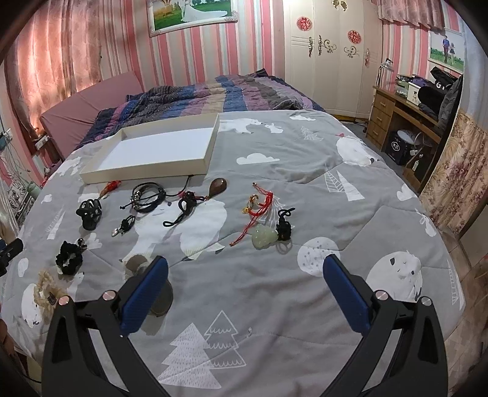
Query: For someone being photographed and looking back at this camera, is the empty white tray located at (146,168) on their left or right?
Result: right
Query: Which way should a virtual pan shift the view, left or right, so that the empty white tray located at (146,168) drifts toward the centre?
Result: left
